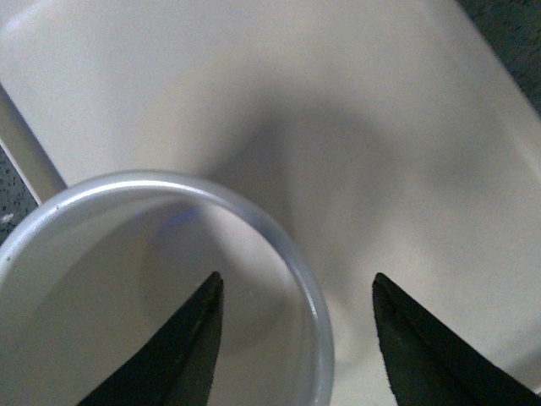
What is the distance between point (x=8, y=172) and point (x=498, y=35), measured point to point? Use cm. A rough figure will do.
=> 25 centimeters
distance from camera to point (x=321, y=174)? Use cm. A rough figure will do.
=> 16 centimeters
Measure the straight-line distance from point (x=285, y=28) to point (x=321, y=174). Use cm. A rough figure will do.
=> 8 centimeters
